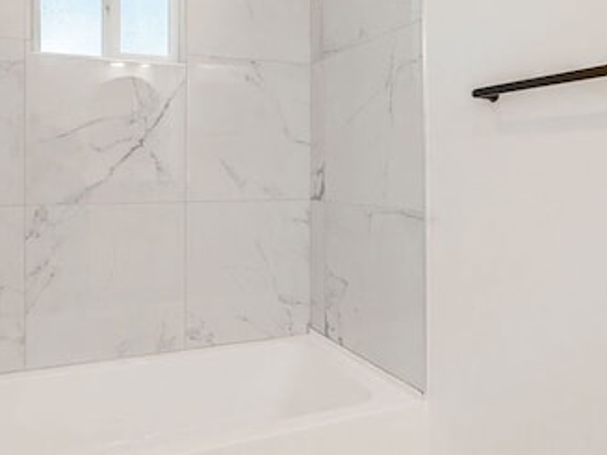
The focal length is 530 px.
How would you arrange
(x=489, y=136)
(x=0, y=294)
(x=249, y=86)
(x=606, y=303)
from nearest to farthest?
(x=606, y=303), (x=489, y=136), (x=0, y=294), (x=249, y=86)

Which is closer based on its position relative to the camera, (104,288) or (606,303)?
(606,303)

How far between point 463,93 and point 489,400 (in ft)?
2.71

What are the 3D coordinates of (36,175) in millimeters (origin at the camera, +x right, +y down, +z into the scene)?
(-939, -183, 1755)

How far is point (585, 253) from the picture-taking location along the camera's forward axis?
122 cm

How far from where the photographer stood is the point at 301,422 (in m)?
1.55

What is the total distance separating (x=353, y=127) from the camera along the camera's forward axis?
6.49 feet

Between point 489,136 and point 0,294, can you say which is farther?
point 0,294

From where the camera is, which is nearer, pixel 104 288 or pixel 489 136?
pixel 489 136

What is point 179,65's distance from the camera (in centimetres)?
194

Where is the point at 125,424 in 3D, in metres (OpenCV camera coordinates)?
(-0.65, 0.70, 1.94)

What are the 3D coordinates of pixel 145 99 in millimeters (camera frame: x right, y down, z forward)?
(-594, -482, 1889)

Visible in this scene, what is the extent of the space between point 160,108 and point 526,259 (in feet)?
4.32

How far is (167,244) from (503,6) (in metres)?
1.38

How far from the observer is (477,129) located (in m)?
1.47

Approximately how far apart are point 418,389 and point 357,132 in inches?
34.8

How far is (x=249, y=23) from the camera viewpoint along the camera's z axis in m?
2.06

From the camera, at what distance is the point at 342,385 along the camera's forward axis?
195 centimetres

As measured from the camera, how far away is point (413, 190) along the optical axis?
1724 mm

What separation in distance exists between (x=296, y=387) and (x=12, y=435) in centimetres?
102

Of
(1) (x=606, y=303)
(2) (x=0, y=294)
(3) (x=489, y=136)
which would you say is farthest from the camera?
(2) (x=0, y=294)

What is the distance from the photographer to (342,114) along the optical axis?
2026mm

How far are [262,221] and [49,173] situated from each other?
0.85 metres
